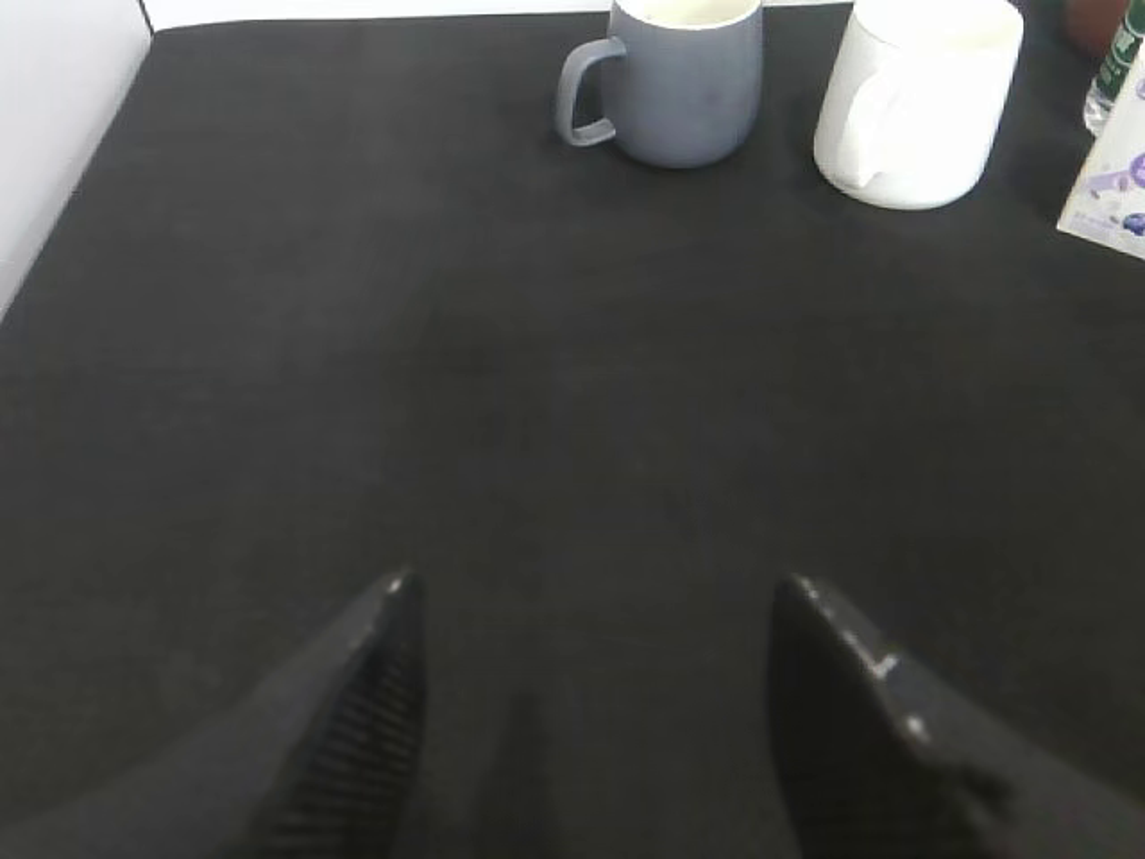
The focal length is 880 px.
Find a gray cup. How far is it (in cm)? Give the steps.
Pixel: (682, 76)
Edges: (559, 84), (761, 84)
Size in pixels = 761 − 559 = 202 px
Real size ≈ 10.9 cm
Depth = focal length × real size / size in pixels = 880 × 10.9 / 202 = 47.5 cm
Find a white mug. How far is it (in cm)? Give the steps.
Pixel: (924, 67)
Edges: (832, 71), (999, 119)
Size in pixels = √((999 − 832)² + (119 − 71)²) = 174 px
Real size ≈ 8.7 cm
Depth = focal length × real size / size in pixels = 880 × 8.7 / 174 = 44.0 cm
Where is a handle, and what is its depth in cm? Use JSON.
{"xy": [856, 160], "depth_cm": 46.5}
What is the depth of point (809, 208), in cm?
47.3
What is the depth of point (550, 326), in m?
0.414
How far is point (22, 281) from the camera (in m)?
0.442
